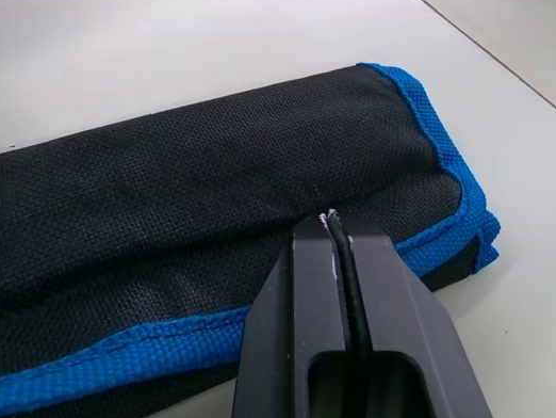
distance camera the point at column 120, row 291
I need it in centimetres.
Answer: 8.9
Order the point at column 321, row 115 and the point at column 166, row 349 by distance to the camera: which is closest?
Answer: point at column 166, row 349
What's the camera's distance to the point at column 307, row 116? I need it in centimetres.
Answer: 11.9
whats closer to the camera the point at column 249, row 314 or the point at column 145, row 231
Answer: point at column 249, row 314
